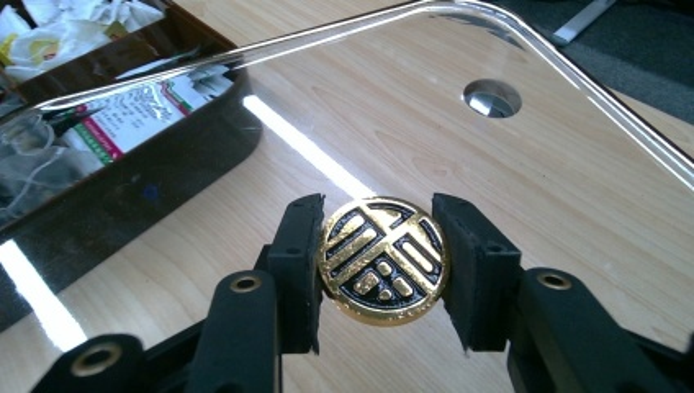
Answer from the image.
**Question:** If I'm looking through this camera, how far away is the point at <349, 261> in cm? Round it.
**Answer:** 9 cm.

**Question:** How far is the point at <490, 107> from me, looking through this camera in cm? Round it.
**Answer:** 31 cm.

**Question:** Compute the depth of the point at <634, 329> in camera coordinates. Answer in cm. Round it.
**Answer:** 21 cm.

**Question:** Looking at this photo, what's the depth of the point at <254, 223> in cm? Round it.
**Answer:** 25 cm.

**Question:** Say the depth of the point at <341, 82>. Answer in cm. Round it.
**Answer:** 32 cm.

